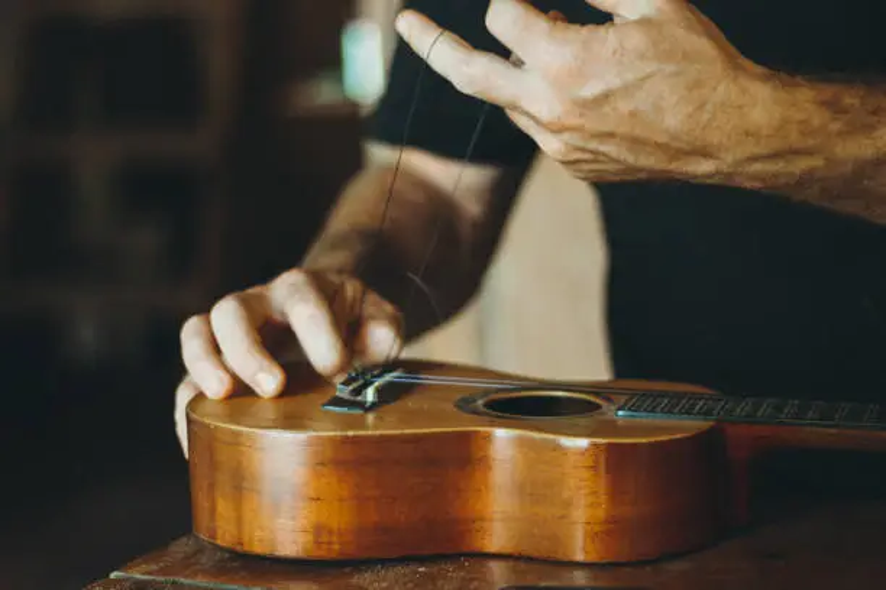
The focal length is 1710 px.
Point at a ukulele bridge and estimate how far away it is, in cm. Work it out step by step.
Position in the image: (361, 389)
Endpoints: (323, 408), (398, 369)
Apparent size = sqrt((398 - 323)^2 + (408 - 369)^2) = 85 px
True size ≈ 4.0 cm
Depth = focal length * true size / apparent size = 1710 * 4.0 / 85 = 80.5 cm
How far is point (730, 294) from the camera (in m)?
1.017
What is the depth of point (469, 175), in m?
1.098
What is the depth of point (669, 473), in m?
0.751
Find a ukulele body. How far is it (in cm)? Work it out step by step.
Position in the image: (453, 475)
Endpoints: (193, 466), (727, 483)
Apparent size = sqrt((727 - 193)^2 + (483 - 466)^2) = 534 px
True size ≈ 23.8 cm
Depth = focal length * true size / apparent size = 1710 * 23.8 / 534 = 76.2 cm
